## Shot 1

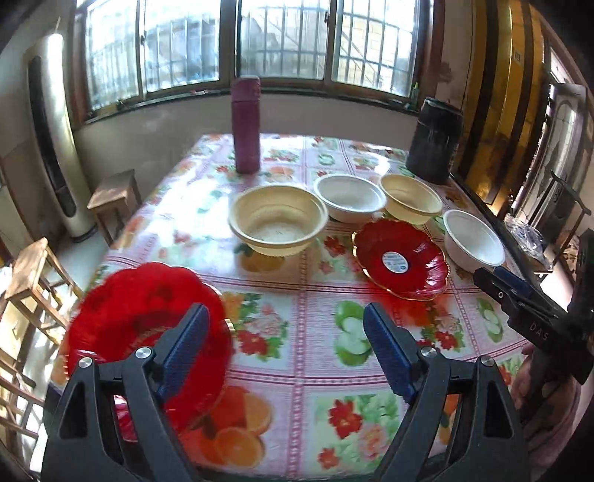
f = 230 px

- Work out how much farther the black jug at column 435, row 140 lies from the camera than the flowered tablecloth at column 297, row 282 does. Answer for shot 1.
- 196 millimeters
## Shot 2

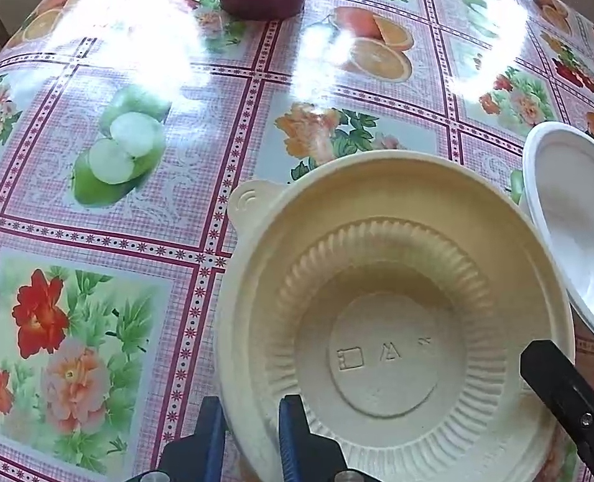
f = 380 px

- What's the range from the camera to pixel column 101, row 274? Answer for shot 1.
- 263 millimeters
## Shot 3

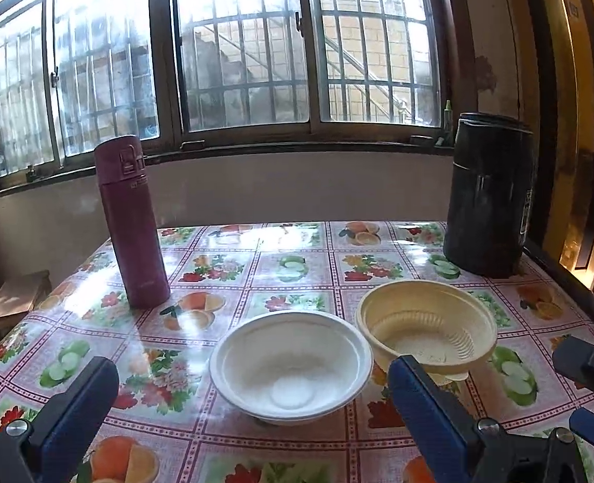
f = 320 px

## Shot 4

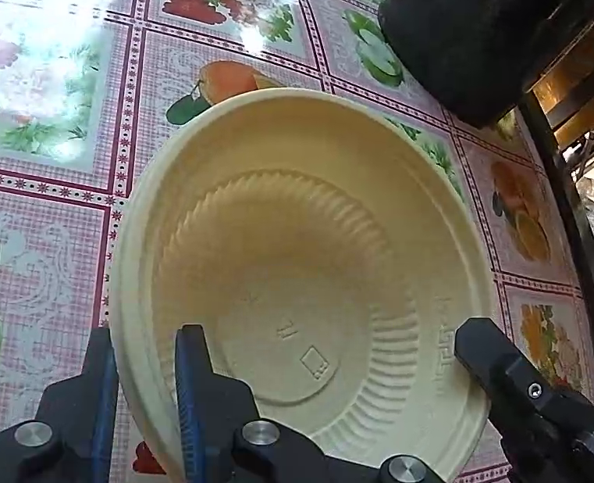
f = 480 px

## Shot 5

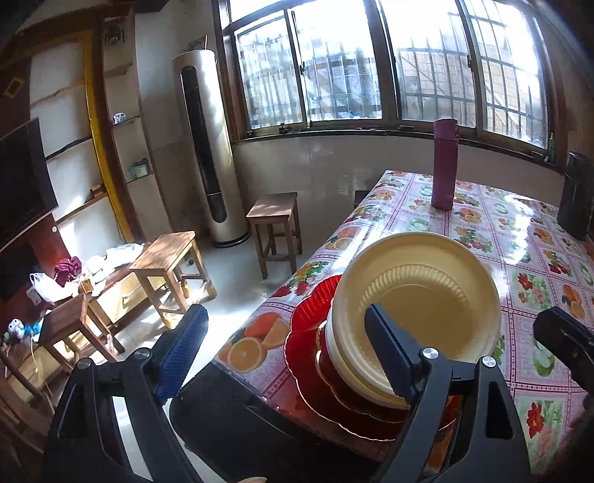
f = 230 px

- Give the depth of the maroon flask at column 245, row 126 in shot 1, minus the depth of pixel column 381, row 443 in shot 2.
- 302 millimeters
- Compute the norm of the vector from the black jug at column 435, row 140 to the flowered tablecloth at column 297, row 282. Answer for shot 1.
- 559 millimeters
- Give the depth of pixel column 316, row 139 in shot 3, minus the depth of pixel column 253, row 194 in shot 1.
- 930 millimeters
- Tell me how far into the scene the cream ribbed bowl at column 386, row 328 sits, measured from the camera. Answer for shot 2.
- 154 millimeters
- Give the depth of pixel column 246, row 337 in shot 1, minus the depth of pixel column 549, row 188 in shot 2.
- 49 millimeters
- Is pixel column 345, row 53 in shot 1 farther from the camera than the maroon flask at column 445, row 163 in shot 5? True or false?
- True
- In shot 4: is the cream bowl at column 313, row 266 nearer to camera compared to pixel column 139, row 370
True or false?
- False
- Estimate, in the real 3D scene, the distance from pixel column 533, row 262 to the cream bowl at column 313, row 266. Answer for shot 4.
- 246 millimeters
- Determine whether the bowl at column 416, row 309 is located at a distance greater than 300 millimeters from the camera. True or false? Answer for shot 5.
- False
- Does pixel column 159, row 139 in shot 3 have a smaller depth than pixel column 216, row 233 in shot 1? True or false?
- False
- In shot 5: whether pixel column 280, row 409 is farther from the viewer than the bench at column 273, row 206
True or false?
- False
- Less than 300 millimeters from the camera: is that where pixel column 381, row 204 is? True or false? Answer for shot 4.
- True
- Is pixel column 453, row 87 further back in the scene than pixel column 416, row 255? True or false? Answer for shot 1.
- True
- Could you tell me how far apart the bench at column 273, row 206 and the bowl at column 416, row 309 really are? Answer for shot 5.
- 1240 millimeters
